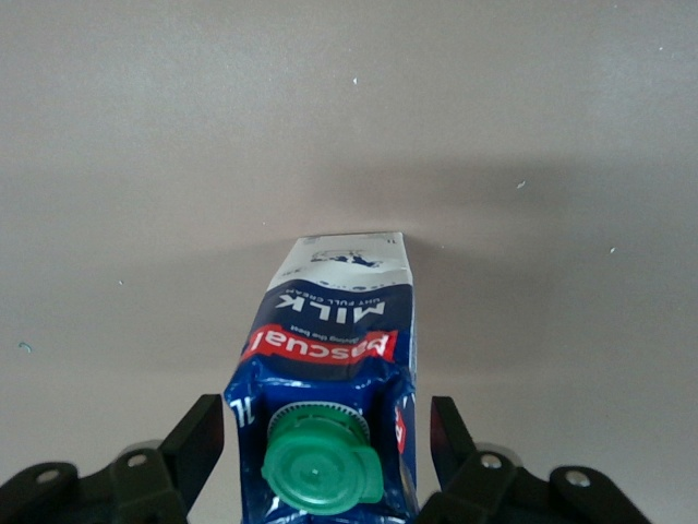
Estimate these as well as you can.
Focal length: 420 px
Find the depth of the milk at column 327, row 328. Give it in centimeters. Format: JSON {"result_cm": 16.3}
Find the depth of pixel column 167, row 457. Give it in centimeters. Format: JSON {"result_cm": 11.6}
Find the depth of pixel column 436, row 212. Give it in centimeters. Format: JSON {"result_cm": 29.6}
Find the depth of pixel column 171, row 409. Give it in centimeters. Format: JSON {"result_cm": 35.5}
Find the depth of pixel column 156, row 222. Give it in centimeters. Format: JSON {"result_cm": 30.5}
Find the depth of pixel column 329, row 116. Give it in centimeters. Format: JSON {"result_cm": 27.9}
